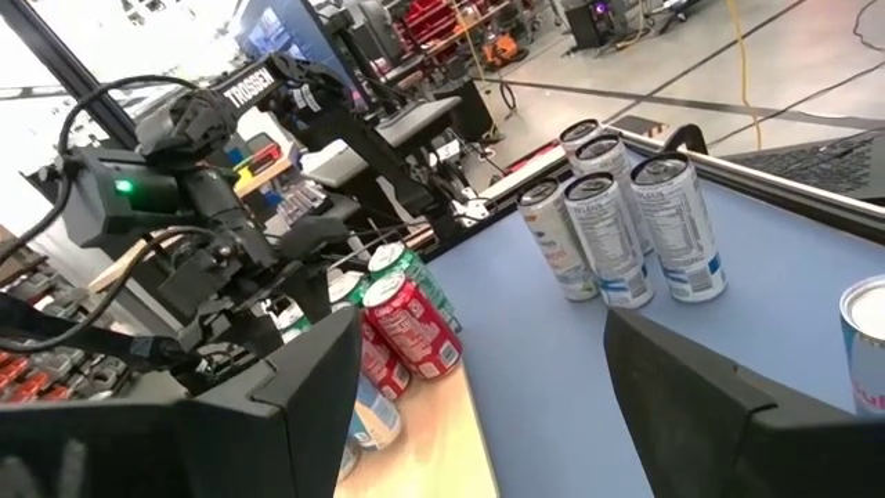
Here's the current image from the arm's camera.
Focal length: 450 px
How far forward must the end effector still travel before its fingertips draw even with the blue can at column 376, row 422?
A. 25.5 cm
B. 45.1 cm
A
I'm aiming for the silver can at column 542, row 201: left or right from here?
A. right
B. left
A
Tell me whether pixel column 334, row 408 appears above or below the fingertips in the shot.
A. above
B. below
B
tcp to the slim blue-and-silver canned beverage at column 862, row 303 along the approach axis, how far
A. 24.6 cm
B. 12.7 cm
B
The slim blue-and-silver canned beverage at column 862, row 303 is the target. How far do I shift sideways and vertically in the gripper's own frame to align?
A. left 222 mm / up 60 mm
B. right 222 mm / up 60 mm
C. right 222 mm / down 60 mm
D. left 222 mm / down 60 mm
C
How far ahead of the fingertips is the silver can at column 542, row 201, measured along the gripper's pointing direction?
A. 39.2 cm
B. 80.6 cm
A
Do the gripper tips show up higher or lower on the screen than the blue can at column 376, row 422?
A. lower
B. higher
B
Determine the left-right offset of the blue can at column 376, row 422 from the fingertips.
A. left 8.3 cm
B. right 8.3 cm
A
